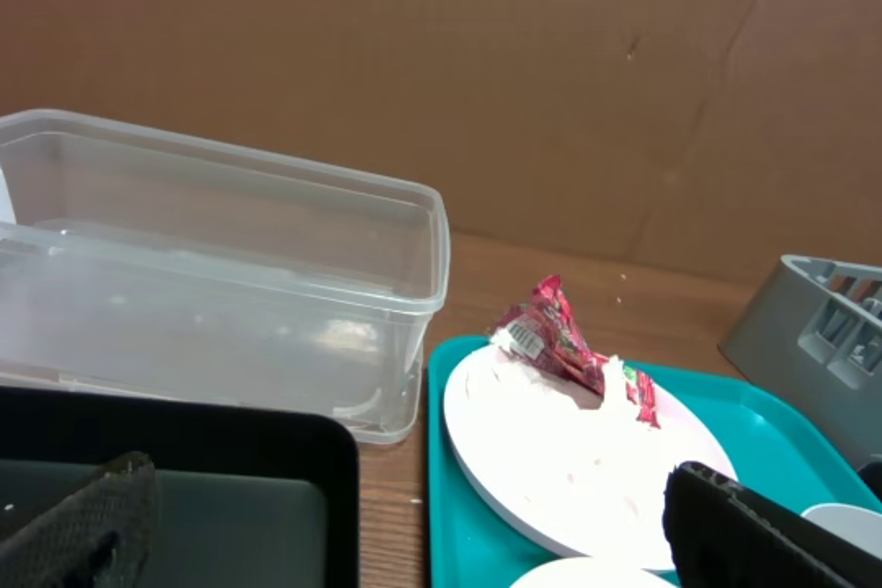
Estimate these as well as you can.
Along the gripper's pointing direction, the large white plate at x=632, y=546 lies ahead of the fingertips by 126 mm.
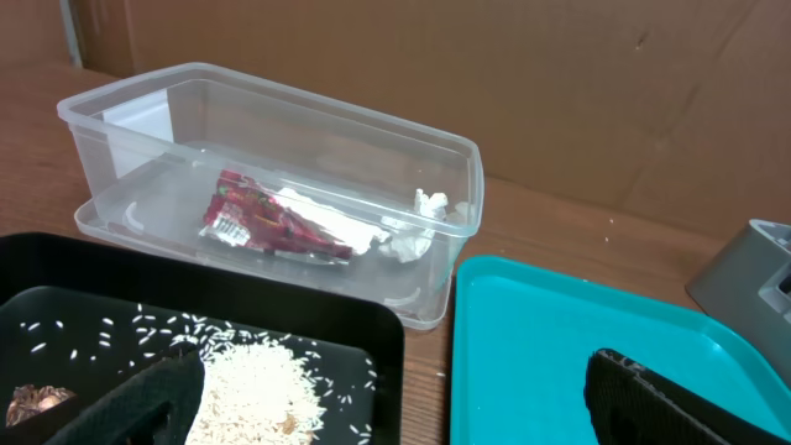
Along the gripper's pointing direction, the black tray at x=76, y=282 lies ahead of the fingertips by 156 mm.
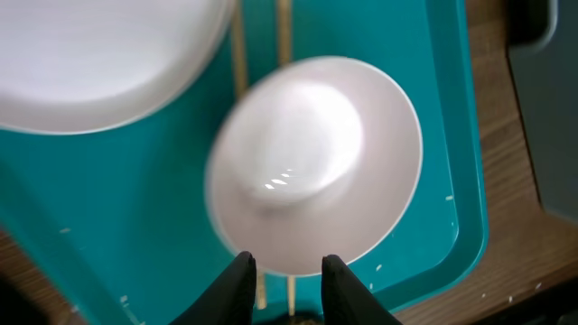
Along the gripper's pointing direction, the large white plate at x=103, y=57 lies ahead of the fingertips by 98 mm.
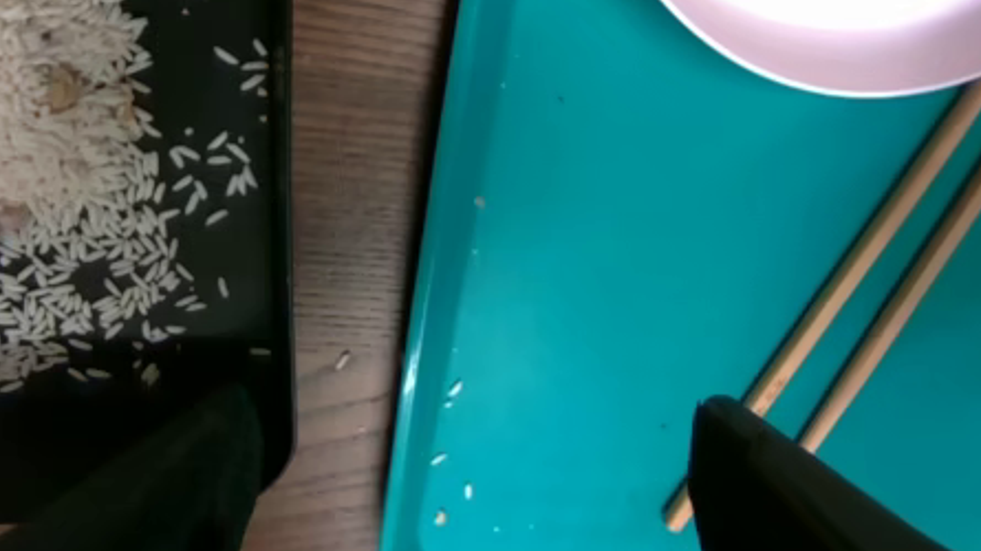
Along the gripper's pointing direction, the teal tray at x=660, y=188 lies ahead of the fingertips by 126 mm.
